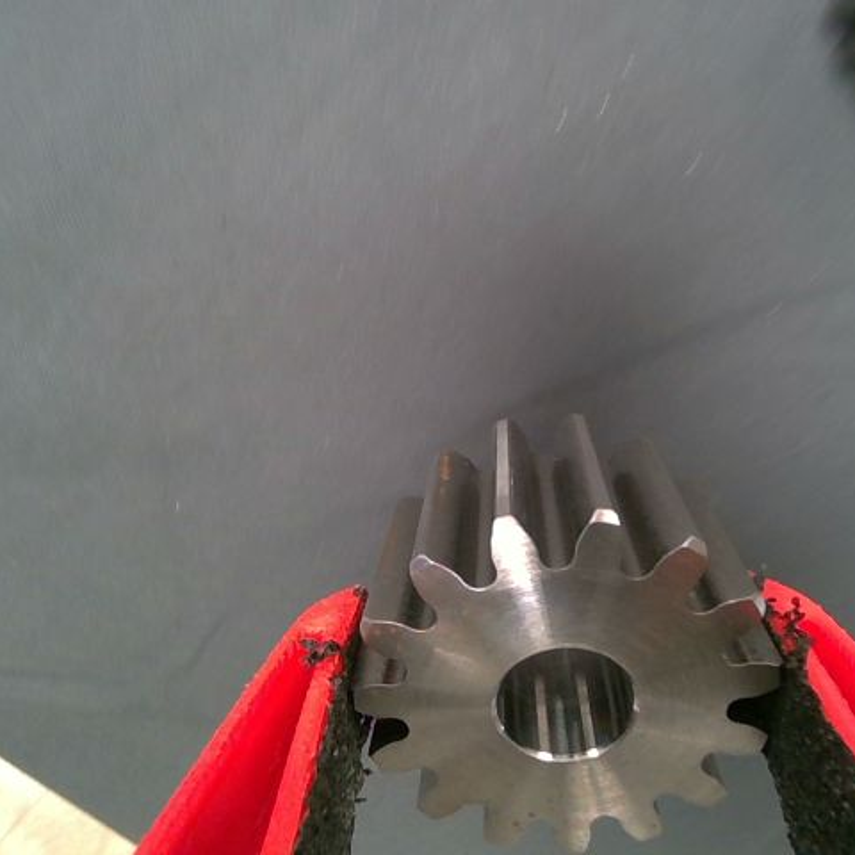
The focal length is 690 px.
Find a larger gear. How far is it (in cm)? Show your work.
Pixel: (576, 583)
Opposite edges: (372, 590), (774, 685)
Apparent size = sqrt((774 - 372)**2 + (685 - 590)**2) = 413 px
Actual size ~ 4.7 cm
Depth = focal length * actual size / apparent size = 690 * 4.7 / 413 = 7.9 cm
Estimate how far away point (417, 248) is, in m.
0.159
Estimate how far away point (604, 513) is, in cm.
7.1
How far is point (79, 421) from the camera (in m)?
0.175
